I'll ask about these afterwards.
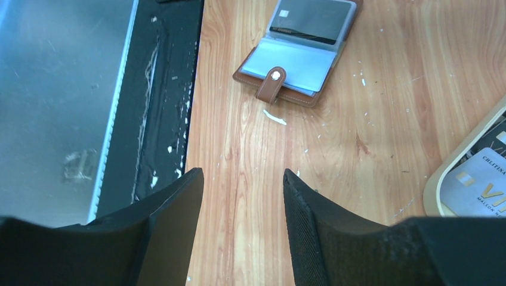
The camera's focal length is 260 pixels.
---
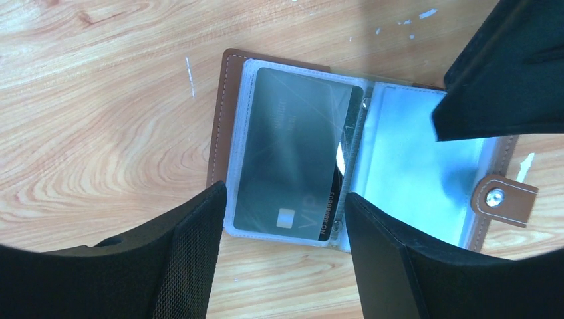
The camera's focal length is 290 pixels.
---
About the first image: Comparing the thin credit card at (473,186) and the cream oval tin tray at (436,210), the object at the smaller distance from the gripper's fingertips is the cream oval tin tray.
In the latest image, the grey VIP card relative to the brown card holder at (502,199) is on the left.
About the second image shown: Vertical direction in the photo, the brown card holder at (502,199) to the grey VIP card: up.
